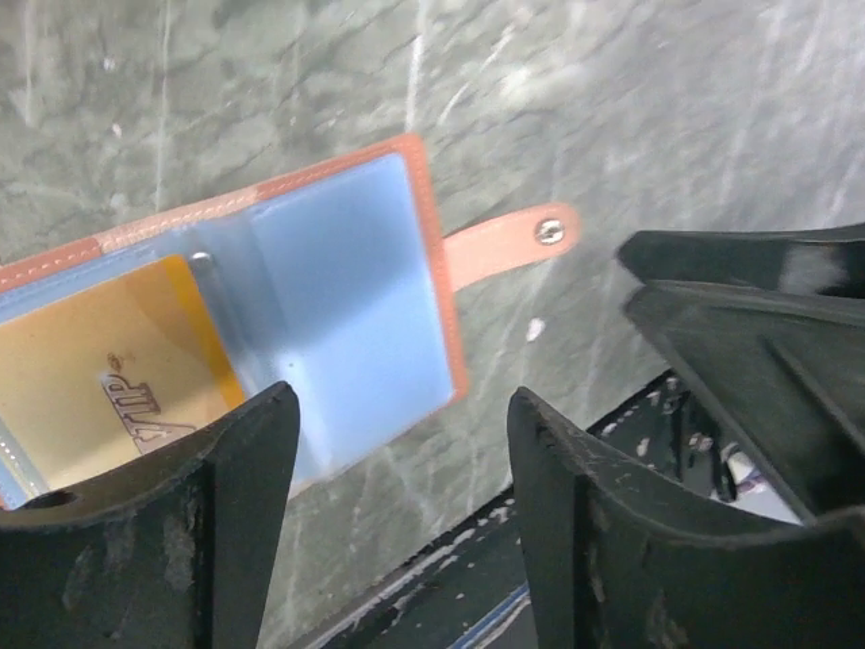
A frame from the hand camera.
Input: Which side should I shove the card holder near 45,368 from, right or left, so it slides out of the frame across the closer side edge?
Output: Right
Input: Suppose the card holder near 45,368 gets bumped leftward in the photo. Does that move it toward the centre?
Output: No
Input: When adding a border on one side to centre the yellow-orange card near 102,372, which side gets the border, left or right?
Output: Left
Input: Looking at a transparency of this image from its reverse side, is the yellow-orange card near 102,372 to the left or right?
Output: Right
